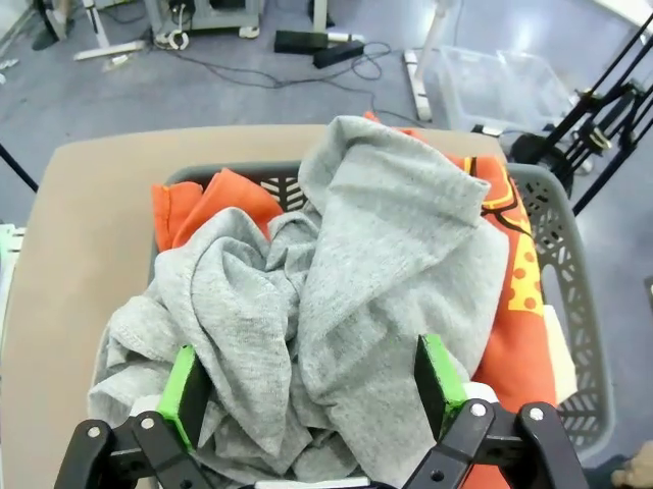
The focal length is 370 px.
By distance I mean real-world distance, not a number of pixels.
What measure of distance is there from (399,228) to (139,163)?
352mm

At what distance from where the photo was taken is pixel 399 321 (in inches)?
5.88

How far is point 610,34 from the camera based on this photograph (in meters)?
2.368

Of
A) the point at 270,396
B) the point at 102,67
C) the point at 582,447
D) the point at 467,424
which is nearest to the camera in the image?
the point at 467,424

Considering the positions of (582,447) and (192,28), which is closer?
(582,447)

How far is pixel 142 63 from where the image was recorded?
65.31 inches

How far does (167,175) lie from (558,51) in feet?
9.184

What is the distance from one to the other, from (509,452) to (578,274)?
0.215m

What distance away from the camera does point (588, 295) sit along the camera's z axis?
23.0cm

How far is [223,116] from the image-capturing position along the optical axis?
1.521 metres

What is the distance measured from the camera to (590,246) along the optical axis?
140.5 cm

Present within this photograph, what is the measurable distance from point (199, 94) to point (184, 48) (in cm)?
40.5

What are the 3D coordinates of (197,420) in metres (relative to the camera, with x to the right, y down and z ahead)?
(-0.045, 0.058, 0.115)

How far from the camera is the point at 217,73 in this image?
5.354ft

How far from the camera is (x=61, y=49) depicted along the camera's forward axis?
1739 millimetres

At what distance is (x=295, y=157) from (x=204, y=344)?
12.00 inches

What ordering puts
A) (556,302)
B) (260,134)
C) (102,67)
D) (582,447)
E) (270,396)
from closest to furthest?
(270,396) → (582,447) → (556,302) → (260,134) → (102,67)

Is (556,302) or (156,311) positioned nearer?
(156,311)

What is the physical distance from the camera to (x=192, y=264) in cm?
14.4

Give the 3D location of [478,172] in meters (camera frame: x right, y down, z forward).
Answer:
(0.090, -0.048, 0.205)

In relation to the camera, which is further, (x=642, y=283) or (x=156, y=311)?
(x=642, y=283)

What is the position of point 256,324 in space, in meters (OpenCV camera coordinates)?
(-0.025, 0.026, 0.132)

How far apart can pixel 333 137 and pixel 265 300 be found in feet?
0.342
